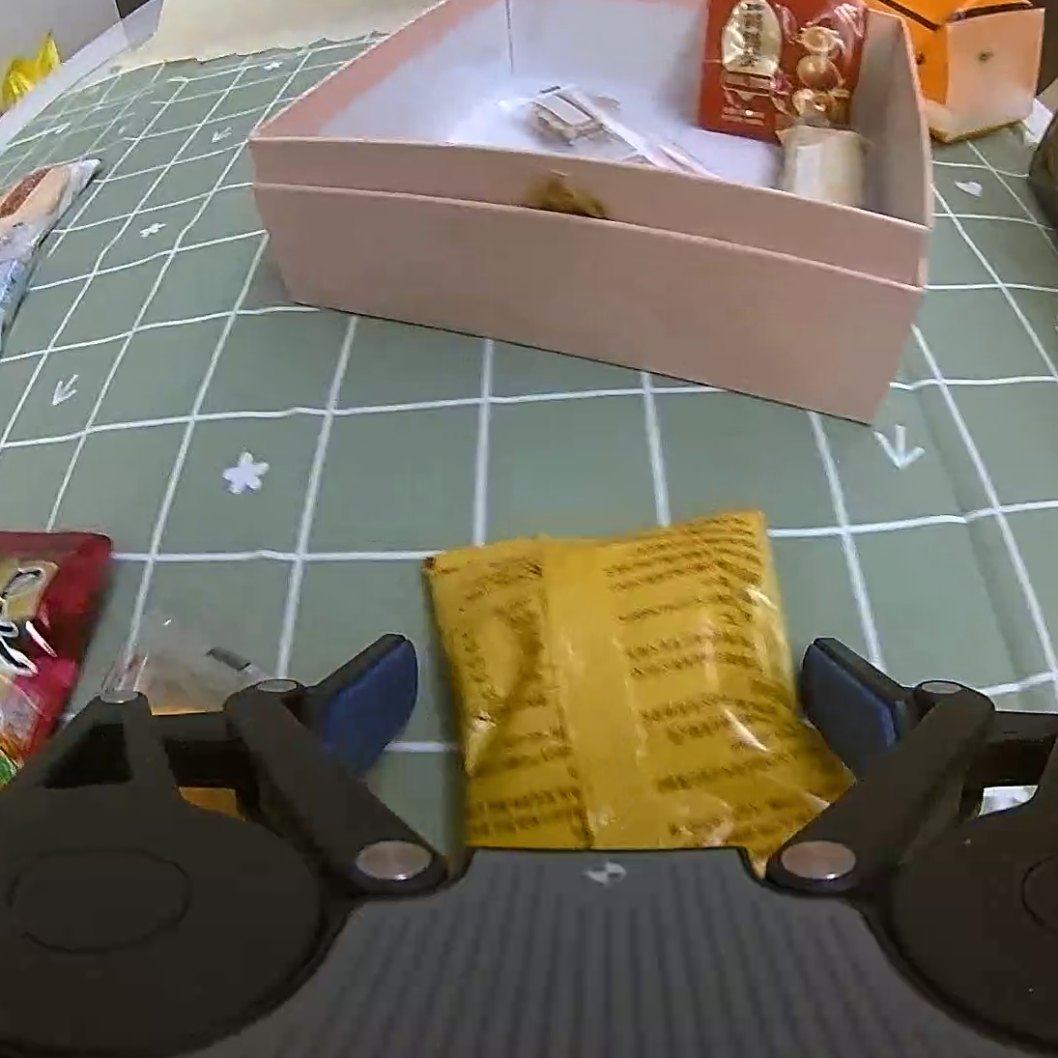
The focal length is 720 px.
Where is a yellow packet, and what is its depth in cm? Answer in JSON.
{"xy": [634, 687], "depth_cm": 13.3}
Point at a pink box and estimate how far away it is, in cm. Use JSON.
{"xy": [597, 281], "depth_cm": 18.7}
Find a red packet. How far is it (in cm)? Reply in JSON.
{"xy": [779, 69], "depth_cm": 27.3}
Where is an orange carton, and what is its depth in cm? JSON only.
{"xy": [914, 11], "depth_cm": 27.1}
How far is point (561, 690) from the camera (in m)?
0.133
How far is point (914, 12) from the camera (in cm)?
27.1
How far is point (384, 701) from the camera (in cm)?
11.5
